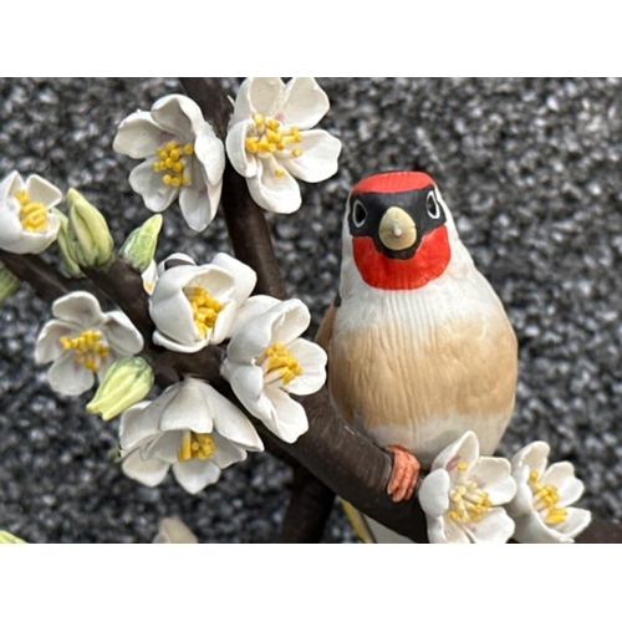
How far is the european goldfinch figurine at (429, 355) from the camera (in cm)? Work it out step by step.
Endpoints: (350, 191), (487, 455)
True span ≈ 7.1 cm
Span in pixels = √((487 − 350)² + (455 − 191)²) = 297 px
Focal length ≈ 2110 px
Distance from the camera = focal length × true span / span in pixels = 2110 × 7.1 / 297 = 50.4 cm
